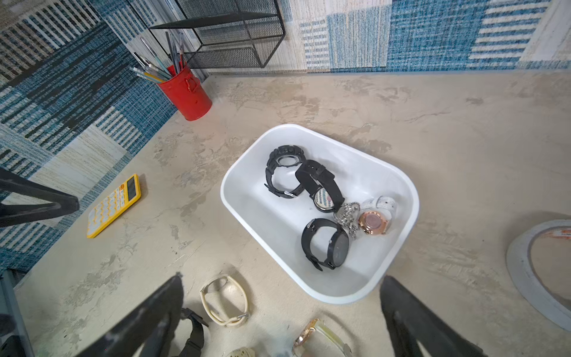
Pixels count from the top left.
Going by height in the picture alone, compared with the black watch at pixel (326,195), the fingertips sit lower.
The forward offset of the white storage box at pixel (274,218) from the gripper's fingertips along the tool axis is 20.2 cm.
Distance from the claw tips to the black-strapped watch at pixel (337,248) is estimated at 16.6 cm.
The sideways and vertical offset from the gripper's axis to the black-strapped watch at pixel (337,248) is 6.6 cm right and 9.3 cm down.
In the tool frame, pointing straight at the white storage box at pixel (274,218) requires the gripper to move down.
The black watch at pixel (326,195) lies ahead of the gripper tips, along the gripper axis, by 19.3 cm.
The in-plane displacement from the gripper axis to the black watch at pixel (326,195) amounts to 6.3 cm right and 6.8 cm down.
